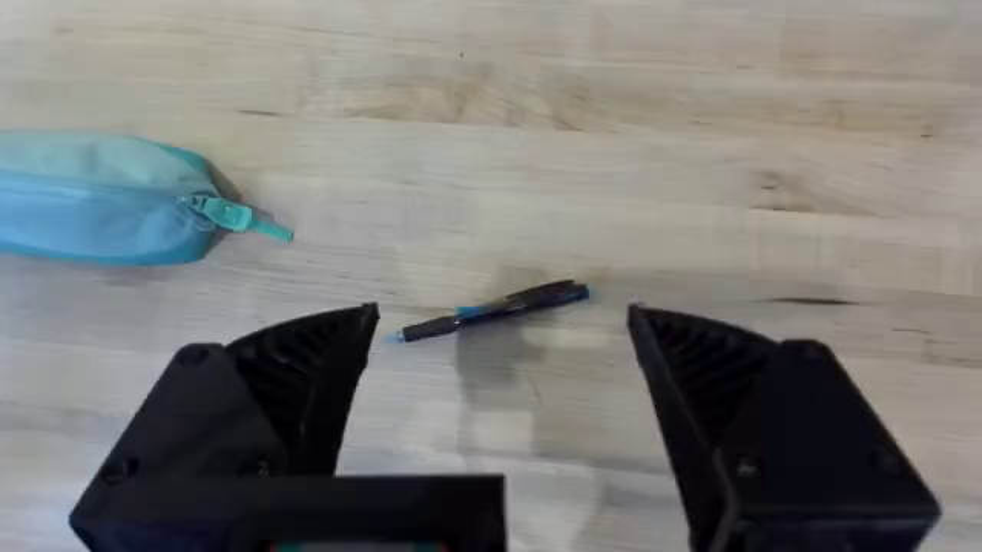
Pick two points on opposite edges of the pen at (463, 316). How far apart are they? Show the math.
Real span ≈ 14.1 cm
Endpoints: (386, 336), (584, 287)
Span in pixels = sqrt((584 - 386)^2 + (336 - 287)^2) = 204 px
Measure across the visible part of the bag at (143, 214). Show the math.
Real span ≈ 8.4 cm
Endpoints: (140, 263), (148, 141)
Span in pixels = sqrt((148 - 140)^2 + (263 - 141)^2) = 122 px
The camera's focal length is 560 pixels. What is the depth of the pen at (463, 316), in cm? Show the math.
Distance from the camera = focal length * real span / span in pixels = 560 * 14.1 / 204 = 38.7 cm
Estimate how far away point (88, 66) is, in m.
0.427
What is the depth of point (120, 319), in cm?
41.0
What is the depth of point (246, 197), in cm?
40.8
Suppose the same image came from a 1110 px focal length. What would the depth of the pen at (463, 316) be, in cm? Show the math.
Distance from the camera = focal length * real span / span in pixels = 1110 * 14.1 / 204 = 76.7 cm
